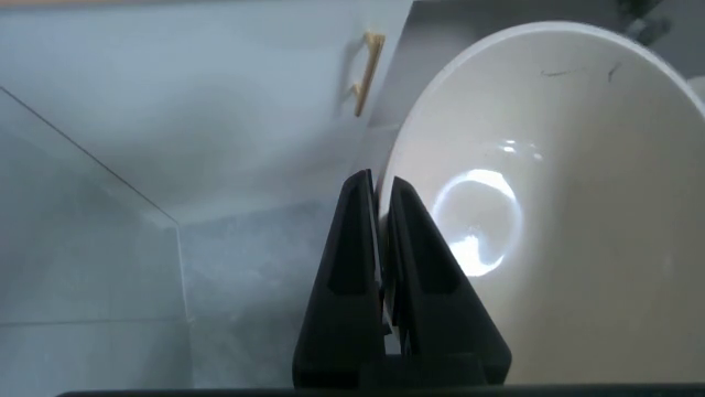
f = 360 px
I need the actual distance from the surface at x=647, y=218 to the surface at x=259, y=190, not the on-screen one. Give it in centimeters. Reply in plain English.
My estimate is 64.5 cm.
Say how far the surface at x=308, y=266 is from the surface at x=120, y=133. Give it in centimeters. Reply in plain English.
Roughly 61.7 cm in a straight line.
Report the depth difference of the surface at x=308, y=266 with respect to the surface at x=259, y=190. Give it in centimeters. Reply in plain English.
The surface at x=308, y=266 is 21.8 cm farther back.
More than 20 cm between the camera and the surface at x=120, y=133? Yes or no?
yes
Given 46 cm, is the surface at x=246, y=24 nearer the camera than that? Yes or no?
yes
How far into the scene is the surface at x=368, y=114, counting from the camera? Give it in centimeters. Reply in plain English.
That's 50.8 cm.
Estimate how far from the lens the surface at x=647, y=218 is. Give it in centimeters. Reply in plain English.
Its depth is about 14.2 cm.
Give me the direct distance from the surface at x=368, y=114 to the surface at x=325, y=200. Give it in centimeters. Reply in plain English.
Close to 48.9 cm.
